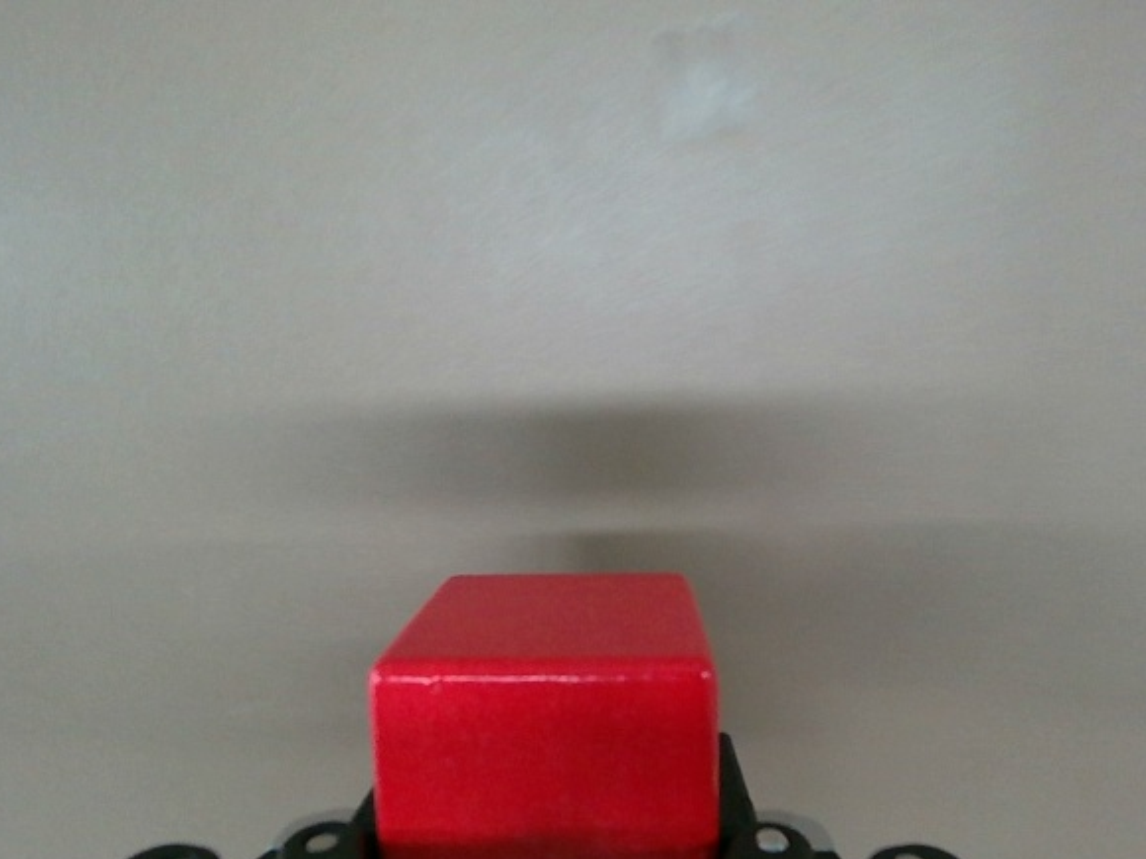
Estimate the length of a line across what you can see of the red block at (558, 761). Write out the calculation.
Real size ≈ 4.9 cm
Edge pixels: (376, 761), (716, 761)
Size in pixels = 716 - 376 = 340 px
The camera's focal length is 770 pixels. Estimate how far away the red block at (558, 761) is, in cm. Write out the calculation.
Distance = focal length × real size / size in pixels = 770 × 4.9 / 340 = 11.1 cm
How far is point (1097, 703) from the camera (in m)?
0.248
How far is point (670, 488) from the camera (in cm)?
23.7
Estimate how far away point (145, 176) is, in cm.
22.2
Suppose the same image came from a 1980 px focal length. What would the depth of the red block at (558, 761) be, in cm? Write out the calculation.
Distance = focal length × real size / size in pixels = 1980 × 4.9 / 340 = 28.5 cm
